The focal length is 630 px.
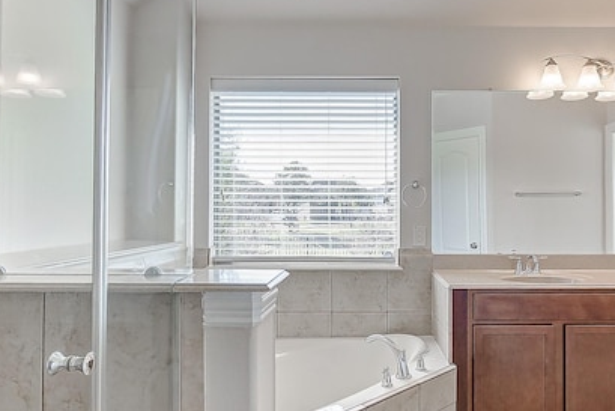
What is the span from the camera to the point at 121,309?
152 cm

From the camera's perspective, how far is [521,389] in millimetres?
2915

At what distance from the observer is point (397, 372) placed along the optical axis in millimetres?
2686

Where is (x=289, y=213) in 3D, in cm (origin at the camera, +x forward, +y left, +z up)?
(366, 10, -4)

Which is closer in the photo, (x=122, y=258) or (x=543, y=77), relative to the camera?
(x=122, y=258)

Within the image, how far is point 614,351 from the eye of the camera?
114 inches

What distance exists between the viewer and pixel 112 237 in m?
1.62

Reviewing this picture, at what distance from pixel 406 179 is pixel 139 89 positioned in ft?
6.42

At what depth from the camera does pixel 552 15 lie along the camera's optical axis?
3395mm

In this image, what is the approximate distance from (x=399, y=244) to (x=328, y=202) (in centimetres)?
47

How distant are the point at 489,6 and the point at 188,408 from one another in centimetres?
273

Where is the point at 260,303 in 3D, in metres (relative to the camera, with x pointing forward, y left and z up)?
(1.54, 0.11, -0.24)

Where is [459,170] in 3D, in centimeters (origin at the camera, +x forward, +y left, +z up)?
(352, -86, 20)

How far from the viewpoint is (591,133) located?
3.47 m

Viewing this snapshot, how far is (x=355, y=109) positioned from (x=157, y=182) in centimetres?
180

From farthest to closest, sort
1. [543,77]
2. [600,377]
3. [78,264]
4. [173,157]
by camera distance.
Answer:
[543,77] > [600,377] > [173,157] > [78,264]

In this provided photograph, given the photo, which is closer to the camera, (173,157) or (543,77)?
(173,157)

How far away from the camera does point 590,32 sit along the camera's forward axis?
3.46 m

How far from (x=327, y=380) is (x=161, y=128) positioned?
1.74 m

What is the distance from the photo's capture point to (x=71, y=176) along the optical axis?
1.62m

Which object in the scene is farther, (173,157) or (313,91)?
(313,91)

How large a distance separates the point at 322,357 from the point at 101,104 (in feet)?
6.87

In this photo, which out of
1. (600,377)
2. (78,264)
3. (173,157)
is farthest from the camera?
(600,377)
